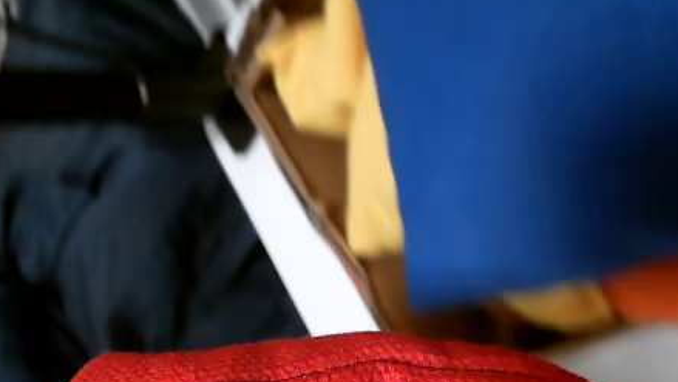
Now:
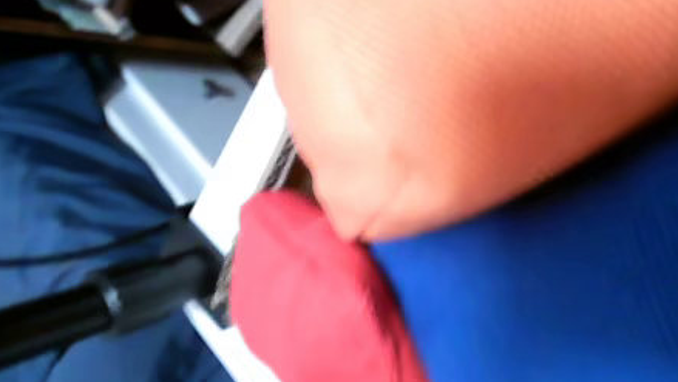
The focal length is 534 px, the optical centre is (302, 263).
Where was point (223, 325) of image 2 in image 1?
[240, 152]
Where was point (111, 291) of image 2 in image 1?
[144, 85]
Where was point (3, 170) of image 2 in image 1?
[62, 13]
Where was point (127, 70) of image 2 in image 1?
out of view
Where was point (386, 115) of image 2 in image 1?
out of view
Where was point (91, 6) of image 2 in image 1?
out of view
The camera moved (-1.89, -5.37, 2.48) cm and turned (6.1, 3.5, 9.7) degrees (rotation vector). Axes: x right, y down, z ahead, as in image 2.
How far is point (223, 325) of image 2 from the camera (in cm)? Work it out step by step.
Same point in image 1: (240, 152)
Lens distortion: small
Corrected for the turn = (240, 152) rotated by (-6.1, -3.5, -9.7) degrees = (195, 224)
Shift in y = 224 - 325 = -101 px
Pixels from centre = 224 - 263 = -39 px
Depth = (focal length × move down - pixels from centre × move ahead) / shift = (534 × (-5.37) - (-39) × 2.48) / (-101) = (-2867.58 - (-96.72)) / (-101) = -2770.86 / (-101) = 27.4 cm
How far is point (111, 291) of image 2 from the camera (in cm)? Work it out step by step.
Same point in image 1: (144, 85)
Lens distortion: small
Corrected for the turn = (144, 85) rotated by (-6.1, -3.5, -9.7) degrees = (90, 174)
Shift in y = 174 - 291 = -117 px
Pixels from centre = 174 - 263 = -89 px
Depth = (focal length × move down - pixels from centre × move ahead) / shift = (534 × (-5.37) - (-89) × 2.48) / (-117) = (-2867.58 - (-220.72)) / (-117) = -2646.86 / (-117) = 22.6 cm
